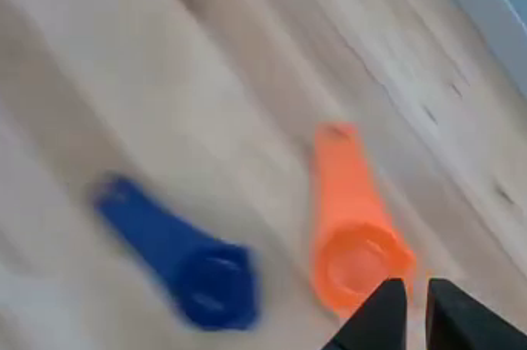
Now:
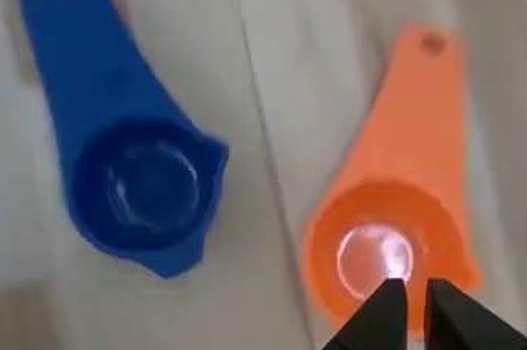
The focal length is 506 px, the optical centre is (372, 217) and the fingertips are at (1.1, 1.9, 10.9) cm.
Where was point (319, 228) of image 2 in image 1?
[318, 267]
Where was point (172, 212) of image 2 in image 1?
[233, 293]
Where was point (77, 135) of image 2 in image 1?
[169, 272]
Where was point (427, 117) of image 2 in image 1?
[351, 180]
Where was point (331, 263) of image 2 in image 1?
[334, 286]
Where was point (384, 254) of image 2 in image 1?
[363, 265]
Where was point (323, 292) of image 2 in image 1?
[335, 301]
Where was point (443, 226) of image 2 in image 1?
[385, 240]
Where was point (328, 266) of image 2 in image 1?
[332, 285]
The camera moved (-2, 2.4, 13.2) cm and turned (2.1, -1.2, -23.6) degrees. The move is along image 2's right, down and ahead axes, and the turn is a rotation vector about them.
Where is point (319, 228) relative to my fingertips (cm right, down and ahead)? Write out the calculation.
Same point in image 1: (318, 267)
Lens distortion: small
With the camera's turn undone = (318, 267) rotated by (-2.1, 1.2, 23.6) degrees = (309, 261)
Disparity in y = 261 - 228 = 33 px
Pixels from centre = 261 - 217 = 44 px
Depth = (focal length × move down - pixels from centre × move ahead) / disparity = (506 × 2.4 - 44 × 13.2) / 33 = (1214.4 - 580.8) / 33 = 633.6 / 33 = 19.2 cm
Right of the camera = (x - centre x) × depth / focal length = (319 - 372) × 19.2 / 506 = -2.0 cm
Down from the camera = (y - centre y) × depth / focal length = (228 - 217) × 19.2 / 506 = 0.4 cm
Offset = (right, down, depth) - fingertips = (-2.0, 0.4, 19.2) - (1.1, 1.9, 10.9) = (-3.1, -1.5, 8.3) cm
Would the fingertips close on that exact spot? no
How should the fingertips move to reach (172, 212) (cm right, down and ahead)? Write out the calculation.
Same point in image 1: (233, 293)
Lens distortion: small
With the camera's turn undone = (233, 293) rotated by (-2.1, 1.2, 23.6) degrees = (221, 251)
Disparity in x = 221 - 172 = 49 px
Pixels from centre = 221 - 372 = -151 px
Depth = (focal length × move right - pixels from centre × move ahead) / disparity = (506 × (-2) - (-151) × 13.2) / 49 = (-1012 - (-1993.2)) / 49 = 981.2 / 49 = 20.0 cm
Right of the camera = (x - centre x) × depth / focal length = (172 - 372) × 20.0 / 506 = -7.9 cm
Down from the camera = (y - centre y) × depth / focal length = (212 - 217) × 20.0 / 506 = -0.2 cm
Offset = (right, down, depth) - fingertips = (-7.9, -0.2, 20.0) - (1.1, 1.9, 10.9) = (-9.0, -2.1, 9.1) cm
Would the fingertips close on that exact spot? no
